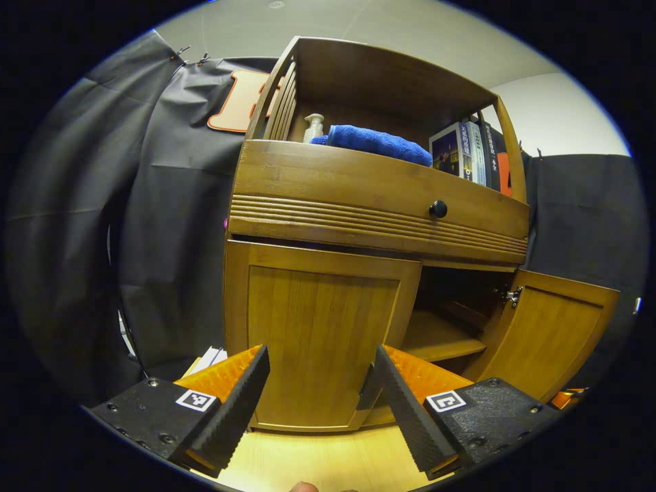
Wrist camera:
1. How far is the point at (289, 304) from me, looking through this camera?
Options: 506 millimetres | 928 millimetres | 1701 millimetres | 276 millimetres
276 millimetres
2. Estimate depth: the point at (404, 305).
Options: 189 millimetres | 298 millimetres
298 millimetres
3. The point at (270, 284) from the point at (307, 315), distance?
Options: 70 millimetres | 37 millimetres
70 millimetres
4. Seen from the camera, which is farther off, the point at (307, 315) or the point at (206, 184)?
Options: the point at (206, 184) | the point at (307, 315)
the point at (206, 184)
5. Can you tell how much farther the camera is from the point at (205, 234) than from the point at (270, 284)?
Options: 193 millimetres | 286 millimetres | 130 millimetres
286 millimetres
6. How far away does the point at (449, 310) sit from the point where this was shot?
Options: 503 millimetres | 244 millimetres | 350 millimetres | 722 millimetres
503 millimetres
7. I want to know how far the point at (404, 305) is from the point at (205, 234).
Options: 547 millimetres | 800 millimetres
547 millimetres
